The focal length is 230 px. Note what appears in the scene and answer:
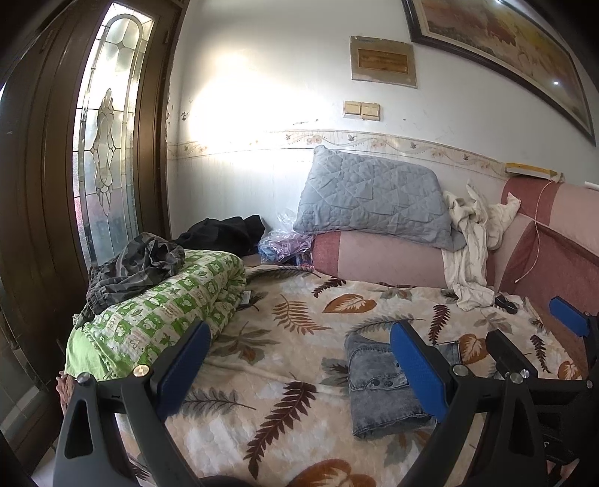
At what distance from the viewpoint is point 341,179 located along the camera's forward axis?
83.1cm

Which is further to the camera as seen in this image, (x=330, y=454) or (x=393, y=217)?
(x=393, y=217)

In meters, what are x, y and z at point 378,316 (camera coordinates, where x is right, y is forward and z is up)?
(0.226, 0.614, -0.165)

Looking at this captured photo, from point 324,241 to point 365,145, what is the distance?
0.507 meters

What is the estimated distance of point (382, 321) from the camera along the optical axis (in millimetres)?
595

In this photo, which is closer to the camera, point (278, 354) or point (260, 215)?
point (278, 354)

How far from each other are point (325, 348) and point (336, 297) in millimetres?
241

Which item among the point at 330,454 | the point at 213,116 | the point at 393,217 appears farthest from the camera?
the point at 213,116

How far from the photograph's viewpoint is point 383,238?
808 mm

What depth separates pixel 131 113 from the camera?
2.387 feet

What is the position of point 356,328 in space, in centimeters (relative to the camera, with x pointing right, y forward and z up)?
(15.1, 56.9, -18.1)

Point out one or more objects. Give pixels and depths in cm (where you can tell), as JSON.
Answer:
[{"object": "dark camouflage garment", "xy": [138, 262], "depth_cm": 44.1}, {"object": "dark wooden door", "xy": [45, 187]}, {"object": "rolled green-and-white quilt", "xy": [157, 314], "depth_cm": 33.6}]

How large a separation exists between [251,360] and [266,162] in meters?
0.911

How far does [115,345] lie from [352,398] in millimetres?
398

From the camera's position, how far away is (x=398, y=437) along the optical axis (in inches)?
10.51

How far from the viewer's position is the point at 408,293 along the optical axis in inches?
28.99

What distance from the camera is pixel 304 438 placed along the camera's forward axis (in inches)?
10.97

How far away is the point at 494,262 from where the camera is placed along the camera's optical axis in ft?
2.477
